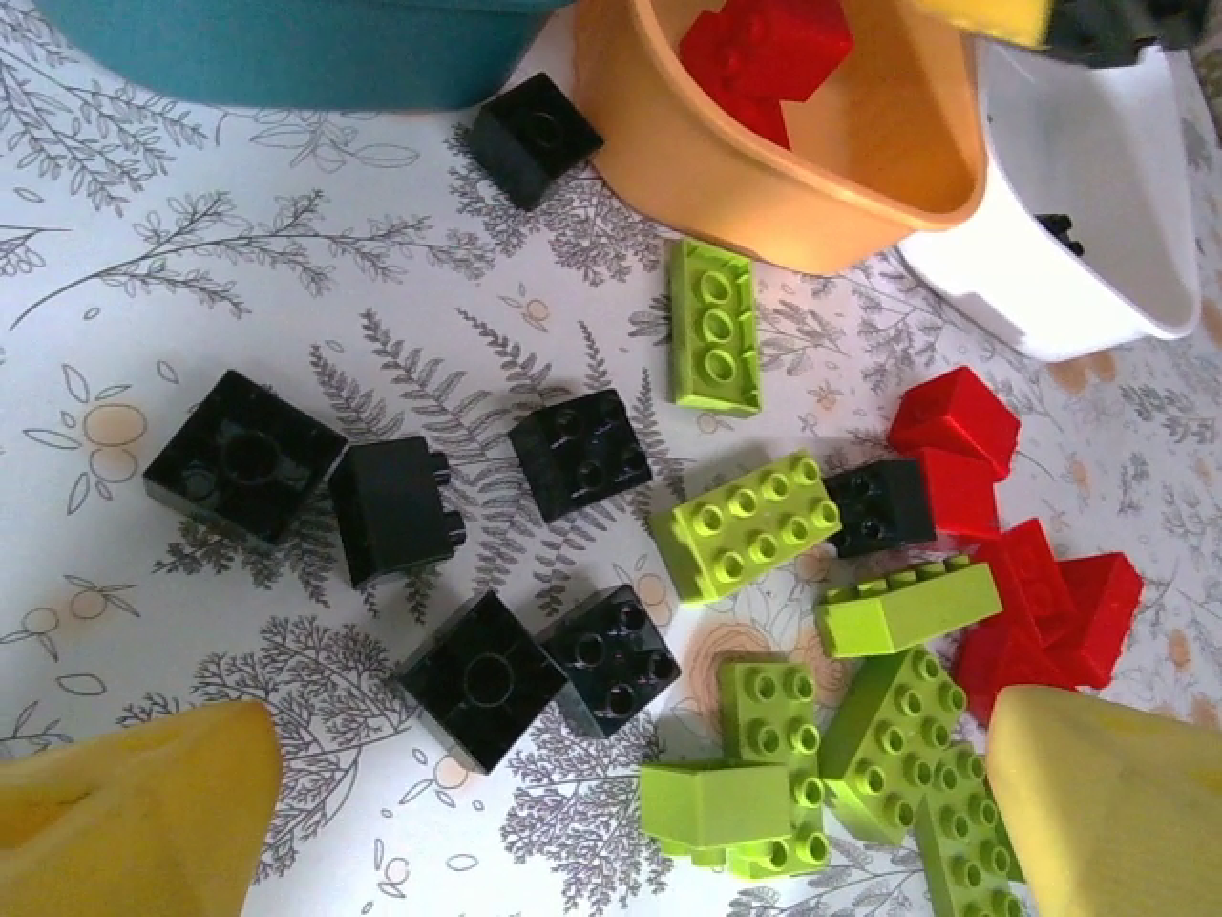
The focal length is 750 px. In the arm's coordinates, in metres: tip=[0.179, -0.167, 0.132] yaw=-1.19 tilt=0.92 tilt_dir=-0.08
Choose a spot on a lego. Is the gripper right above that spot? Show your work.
Lego: at (249, 457)
Where the gripper would land: (395, 729)
Gap right in the picture ≈ -0.045 m
Gap up in the picture ≈ 0.059 m
Picture right, in the arm's axes = (cos(yaw), sin(yaw)) = (cos(-1.19), sin(-1.19)) = (0.372, -0.928)
Picture up, in the arm's axes = (-sin(yaw), cos(yaw)) = (0.928, 0.372)
Move = gap right × picture right + gap up × picture up = -0.045 × (0.372, -0.928) + 0.059 × (0.928, 0.372) = (0.038, 0.064) m
Target = tip + move = (0.179, -0.167) + (0.038, 0.064) = (0.217, -0.103) m
Length of the move = √(0.038² + 0.064²) = 0.074 m
Lined up (within 0.02 m)? 0.074 ≥ 0.02, so no
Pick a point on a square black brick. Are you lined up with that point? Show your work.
Square black brick: at (527, 138)
Where the gripper would land: (395, 729)
Gap right in the picture ≈ 0.018 m
Gap up in the picture ≈ 0.178 m
Picture right, in the arm's axes = (cos(yaw), sin(yaw)) = (cos(-1.19), sin(-1.19)) = (0.372, -0.928)
Picture up, in the arm's axes = (-sin(yaw), cos(yaw)) = (0.928, 0.372)
Move = gap right × picture right + gap up × picture up = 0.018 × (0.372, -0.928) + 0.178 × (0.928, 0.372) = (0.172, 0.050) m
Target = tip + move = (0.179, -0.167) + (0.172, 0.050) = (0.351, -0.117) m
Length of the move = √(0.172² + 0.050²) = 0.179 m
Lined up (within 0.02 m)? 0.179 ≥ 0.02, so no
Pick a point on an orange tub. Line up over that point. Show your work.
Orange tub: at (884, 163)
Where the gripper would land: (395, 729)
Gap right in the picture ≈ 0.185 m
Gap up in the picture ≈ 0.234 m
Picture right, in the arm's axes = (cos(yaw), sin(yaw)) = (cos(-1.19), sin(-1.19)) = (0.372, -0.928)
Picture up, in the arm's axes = (-sin(yaw), cos(yaw)) = (0.928, 0.372)
Move = gap right × picture right + gap up × picture up = 0.185 × (0.372, -0.928) + 0.234 × (0.928, 0.372) = (0.286, -0.085) m
Target = tip + move = (0.179, -0.167) + (0.286, -0.085) = (0.465, -0.252) m
Length of the move = √(0.286² + (-0.085)²) = 0.298 m
Lined up before moving (within 0.02 m)? 0.298 ≥ 0.02, so no
